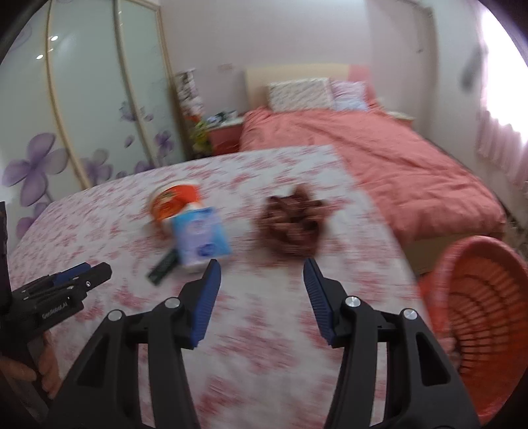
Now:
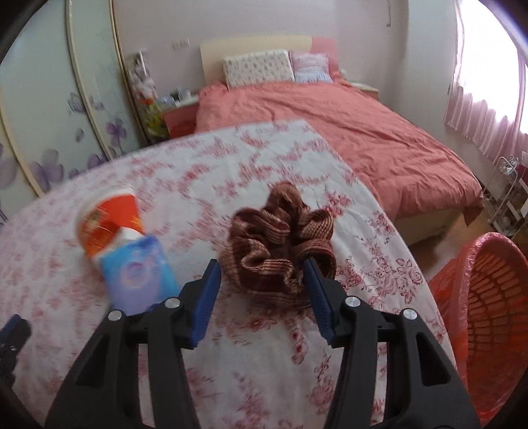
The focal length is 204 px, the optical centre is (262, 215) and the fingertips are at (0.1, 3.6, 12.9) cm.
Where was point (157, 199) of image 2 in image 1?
[211, 192]
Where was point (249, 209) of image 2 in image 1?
[276, 196]
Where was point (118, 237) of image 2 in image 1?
[185, 208]
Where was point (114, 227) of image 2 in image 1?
[183, 202]
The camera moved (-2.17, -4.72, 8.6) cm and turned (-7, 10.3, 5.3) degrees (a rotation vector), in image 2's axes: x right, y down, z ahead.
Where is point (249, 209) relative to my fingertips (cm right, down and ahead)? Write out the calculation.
Same point in image 1: (276, 196)
Lens distortion: small
Corrected for the turn = (276, 196) rotated by (7, -10.3, -5.3) degrees = (236, 171)
Disparity in y = 171 − 209 = -38 px
Pixels from centre = 171 − 215 = -44 px
Depth = (focal length × move down − pixels from centre × move ahead) ÷ disparity = (204 × (-4.72) − (-44) × 8.6) ÷ (-38) = (-962.88 − (-378.4)) ÷ (-38) = -584.48 ÷ (-38) = 15.4 cm
Right of the camera = (x − centre x) × depth ÷ focal length = (249 − 262) × 15.4 ÷ 204 = -1.0 cm
Down from the camera = (y − centre y) × depth ÷ focal length = (209 − 215) × 15.4 ÷ 204 = -0.5 cm
Offset = (right, down, depth) − fingertips = (-1.0, -0.5, 15.4) − (0.1, 3.6, 12.9) = (-1.1, -4.1, 2.5) cm
Between the fingers? no
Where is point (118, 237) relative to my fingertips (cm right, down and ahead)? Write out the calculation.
Same point in image 1: (185, 208)
Lens distortion: too large to triangulate
Depth by eye ≈ 14.5 cm
Right of the camera ≈ -12.7 cm
Down from the camera ≈ 1.9 cm
Offset = (right, down, depth) − fingertips = (-12.7, 1.9, 14.5) − (0.1, 3.6, 12.9) = (-12.8, -1.7, 1.6) cm
Between the fingers? no
